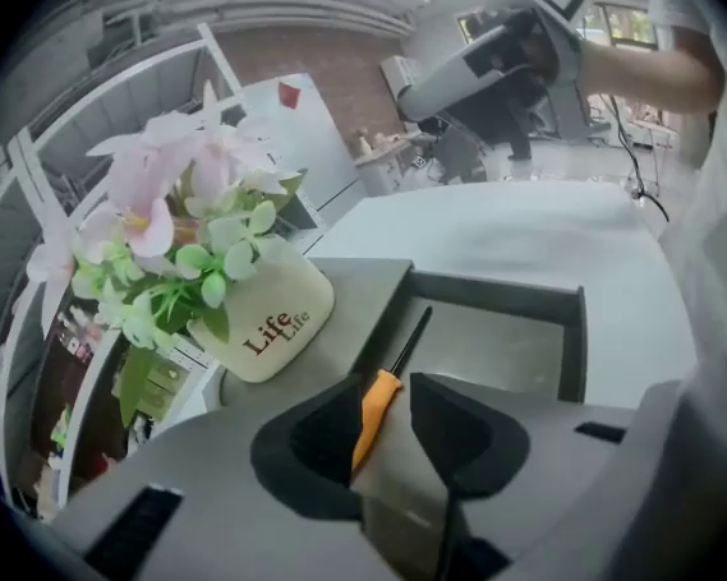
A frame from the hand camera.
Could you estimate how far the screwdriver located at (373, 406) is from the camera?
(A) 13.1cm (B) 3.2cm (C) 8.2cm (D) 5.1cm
(A)

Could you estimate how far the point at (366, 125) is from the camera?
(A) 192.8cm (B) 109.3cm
(A)

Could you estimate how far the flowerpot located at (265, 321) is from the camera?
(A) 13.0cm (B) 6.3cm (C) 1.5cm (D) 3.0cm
(A)

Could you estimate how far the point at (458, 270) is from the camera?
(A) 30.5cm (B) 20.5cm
(B)

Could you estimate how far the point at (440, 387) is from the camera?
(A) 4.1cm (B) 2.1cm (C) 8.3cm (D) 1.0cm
(C)

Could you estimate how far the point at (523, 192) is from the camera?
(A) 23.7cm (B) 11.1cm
(A)

